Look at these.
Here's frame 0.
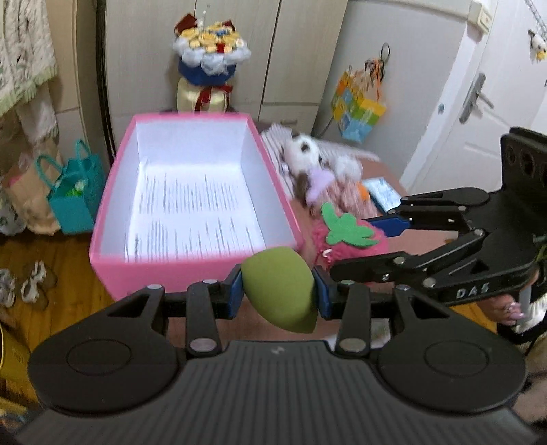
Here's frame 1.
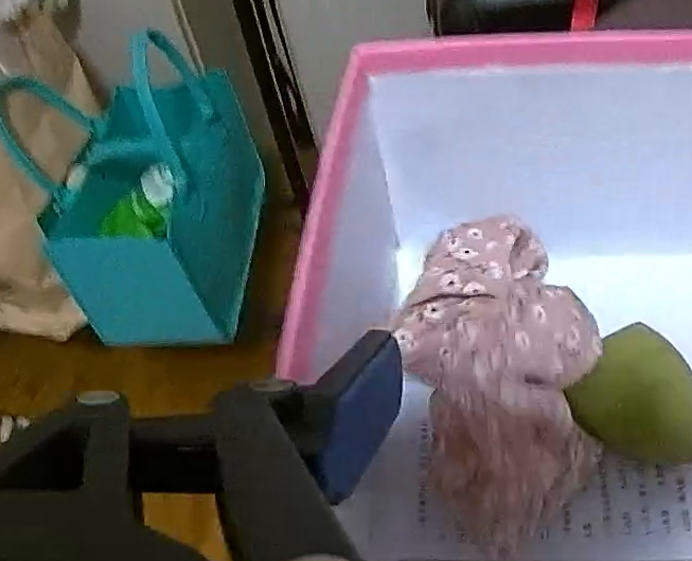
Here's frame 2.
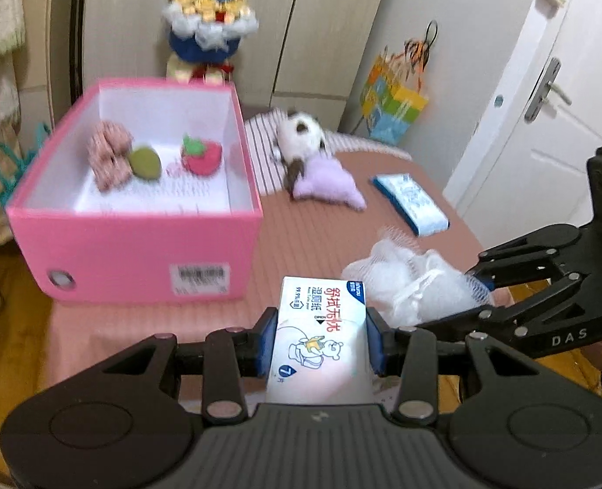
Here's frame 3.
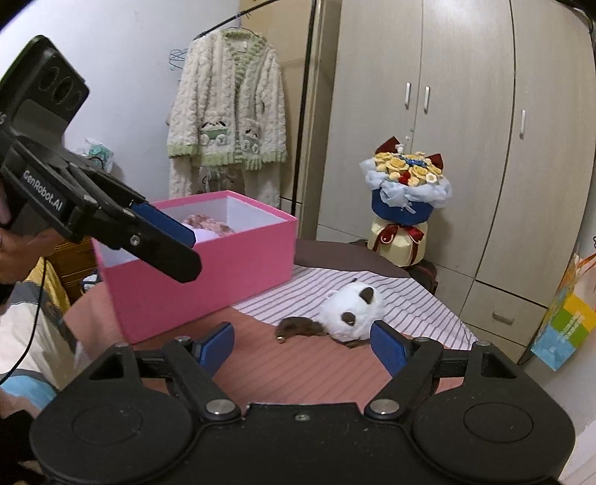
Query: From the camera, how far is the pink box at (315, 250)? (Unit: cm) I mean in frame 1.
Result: about 20.1cm
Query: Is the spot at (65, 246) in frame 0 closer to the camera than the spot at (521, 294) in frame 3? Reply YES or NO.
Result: NO
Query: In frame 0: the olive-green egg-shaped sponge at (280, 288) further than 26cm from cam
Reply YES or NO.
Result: NO
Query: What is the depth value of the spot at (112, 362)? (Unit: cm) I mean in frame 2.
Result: about 7.4cm
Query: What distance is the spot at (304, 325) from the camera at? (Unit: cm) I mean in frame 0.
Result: about 12.1cm
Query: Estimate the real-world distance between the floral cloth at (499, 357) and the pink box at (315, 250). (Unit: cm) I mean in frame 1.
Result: about 6.0cm
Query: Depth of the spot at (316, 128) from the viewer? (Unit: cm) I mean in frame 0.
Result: about 140.9cm
